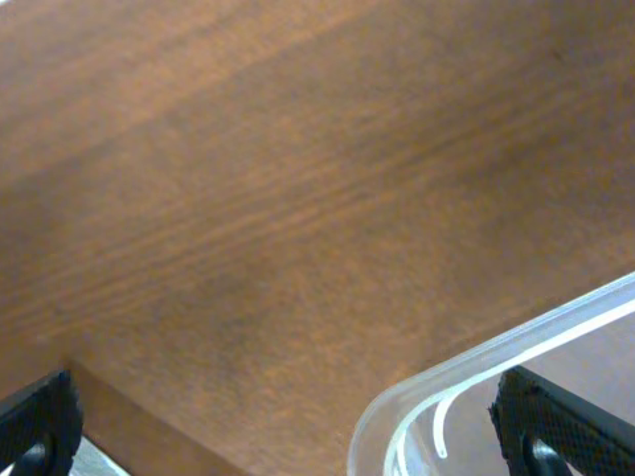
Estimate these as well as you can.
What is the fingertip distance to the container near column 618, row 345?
approximately 14.8 centimeters

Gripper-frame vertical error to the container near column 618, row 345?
3.9 centimeters down

